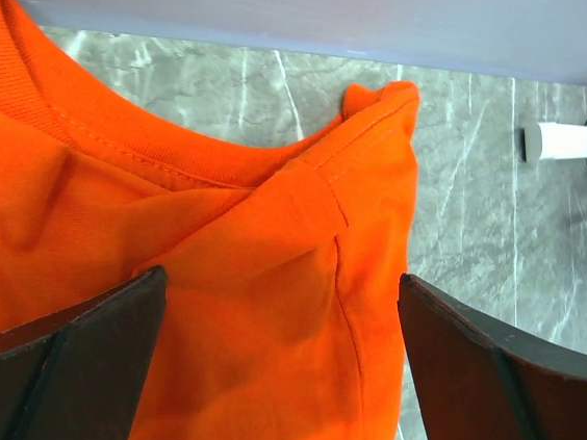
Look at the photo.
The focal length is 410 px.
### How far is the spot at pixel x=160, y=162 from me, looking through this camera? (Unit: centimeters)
About 14.7 centimeters from the camera.

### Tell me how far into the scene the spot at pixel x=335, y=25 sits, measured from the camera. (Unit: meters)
Roughly 0.193 meters from the viewpoint.

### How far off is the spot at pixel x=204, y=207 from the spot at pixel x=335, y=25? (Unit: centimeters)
Somewhere around 11.0 centimeters.

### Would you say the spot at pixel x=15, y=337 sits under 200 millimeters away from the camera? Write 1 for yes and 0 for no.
1

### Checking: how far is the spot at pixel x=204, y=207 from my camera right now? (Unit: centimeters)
Close to 14.9 centimeters.

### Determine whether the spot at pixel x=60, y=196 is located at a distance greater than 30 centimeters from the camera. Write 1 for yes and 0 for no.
0

